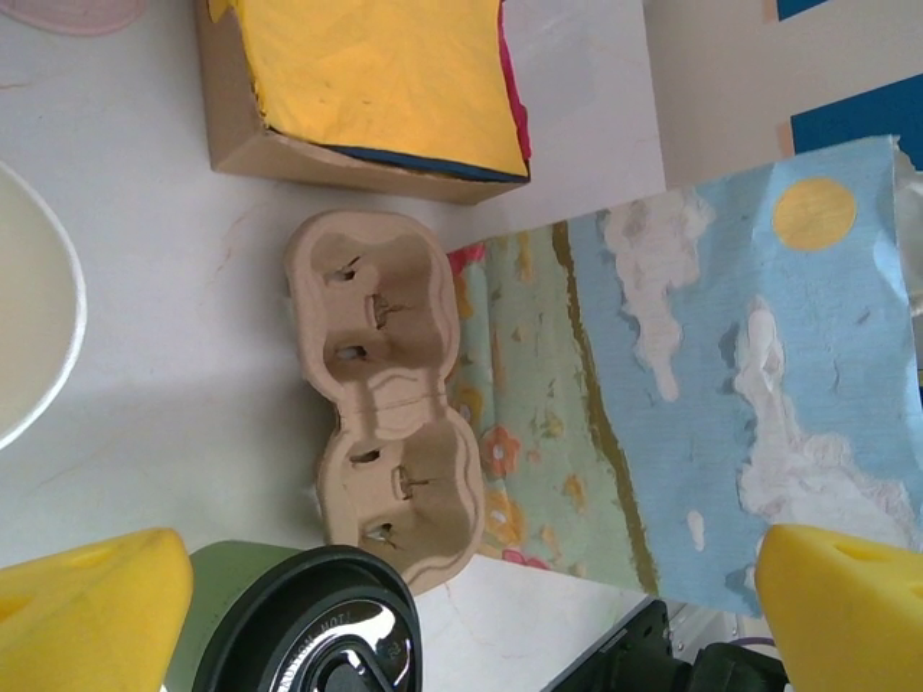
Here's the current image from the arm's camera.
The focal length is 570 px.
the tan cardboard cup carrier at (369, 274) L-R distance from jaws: left: 6.1 centimeters
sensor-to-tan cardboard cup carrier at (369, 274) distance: 35.4 centimeters
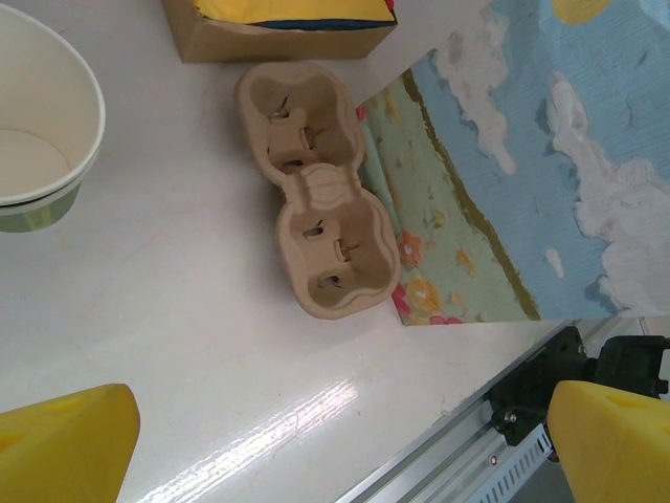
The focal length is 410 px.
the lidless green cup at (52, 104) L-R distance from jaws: left: 15.8 centimeters
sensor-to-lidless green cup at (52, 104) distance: 22.3 centimeters
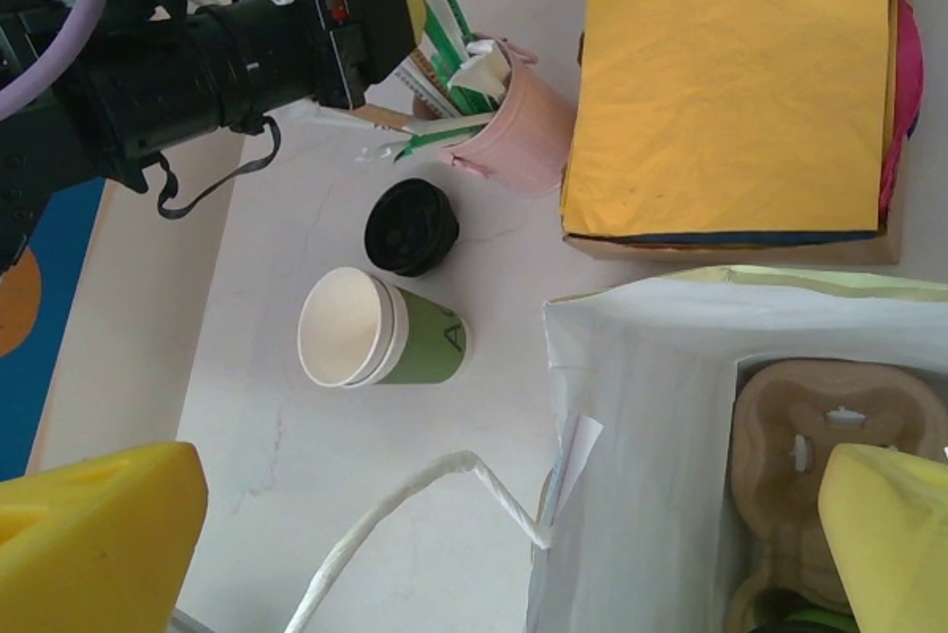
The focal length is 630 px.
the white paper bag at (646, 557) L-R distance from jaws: right: 5.9 centimeters
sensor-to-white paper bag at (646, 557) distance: 26.8 centimeters
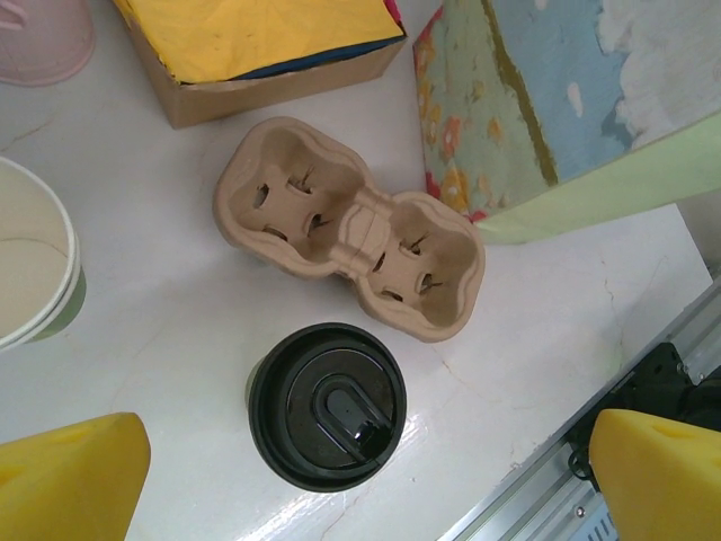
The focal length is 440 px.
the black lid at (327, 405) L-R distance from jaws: left: 2.0 centimeters
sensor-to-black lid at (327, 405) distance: 22.6 centimeters
